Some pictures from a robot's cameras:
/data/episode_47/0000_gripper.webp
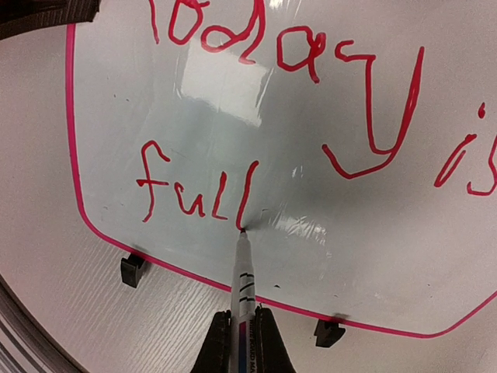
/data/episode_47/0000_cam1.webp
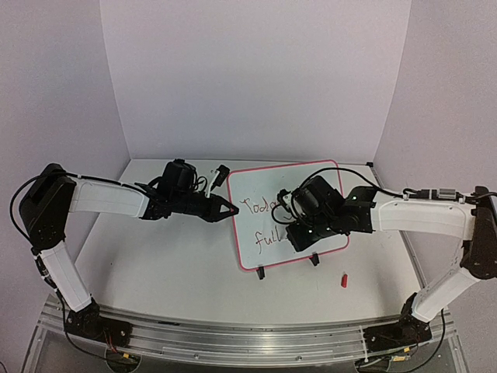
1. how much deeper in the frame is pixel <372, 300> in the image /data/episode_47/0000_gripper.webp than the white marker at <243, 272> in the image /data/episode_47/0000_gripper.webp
About 5.6 cm
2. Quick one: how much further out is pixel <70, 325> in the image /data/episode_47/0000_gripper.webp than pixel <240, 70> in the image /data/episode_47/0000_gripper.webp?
About 9.8 cm
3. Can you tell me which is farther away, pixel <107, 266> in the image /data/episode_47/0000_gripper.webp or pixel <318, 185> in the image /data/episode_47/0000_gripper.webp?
Pixel <107, 266> in the image /data/episode_47/0000_gripper.webp
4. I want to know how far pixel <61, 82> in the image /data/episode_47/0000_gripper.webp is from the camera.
About 24.9 cm
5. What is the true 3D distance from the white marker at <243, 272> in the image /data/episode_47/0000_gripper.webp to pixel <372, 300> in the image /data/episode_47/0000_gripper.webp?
About 12.1 cm
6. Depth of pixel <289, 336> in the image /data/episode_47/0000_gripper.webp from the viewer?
About 20.9 cm
